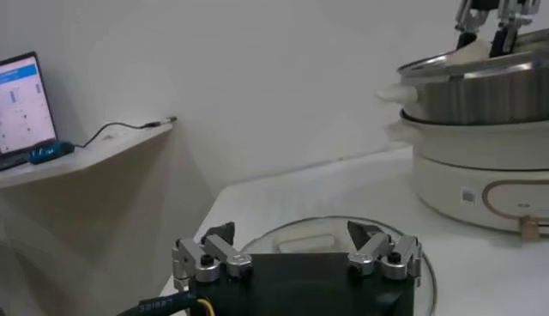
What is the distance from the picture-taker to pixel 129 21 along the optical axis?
27.83 inches

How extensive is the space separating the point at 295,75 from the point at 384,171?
0.317 meters

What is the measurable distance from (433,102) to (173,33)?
625mm

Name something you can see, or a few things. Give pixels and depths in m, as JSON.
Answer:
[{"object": "steamer", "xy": [489, 87], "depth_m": 0.304}]

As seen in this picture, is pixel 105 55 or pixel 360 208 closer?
pixel 360 208

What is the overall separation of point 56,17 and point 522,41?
1.031 metres

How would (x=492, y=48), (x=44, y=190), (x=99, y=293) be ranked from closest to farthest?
(x=492, y=48)
(x=44, y=190)
(x=99, y=293)

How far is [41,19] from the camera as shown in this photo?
0.728 m

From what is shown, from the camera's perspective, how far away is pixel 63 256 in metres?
0.939

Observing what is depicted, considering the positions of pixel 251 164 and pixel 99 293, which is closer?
pixel 251 164

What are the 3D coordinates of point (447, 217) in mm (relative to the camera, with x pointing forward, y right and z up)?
(412, 251, -84)

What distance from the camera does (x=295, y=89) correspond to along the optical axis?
2.353 ft

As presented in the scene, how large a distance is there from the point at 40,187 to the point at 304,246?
0.933 m

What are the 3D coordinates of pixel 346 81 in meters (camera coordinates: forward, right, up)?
(0.701, 0.171, 0.197)

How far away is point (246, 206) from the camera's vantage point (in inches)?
24.64

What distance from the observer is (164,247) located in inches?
34.95

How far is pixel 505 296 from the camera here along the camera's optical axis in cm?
27.3

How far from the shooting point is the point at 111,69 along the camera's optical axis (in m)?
0.747
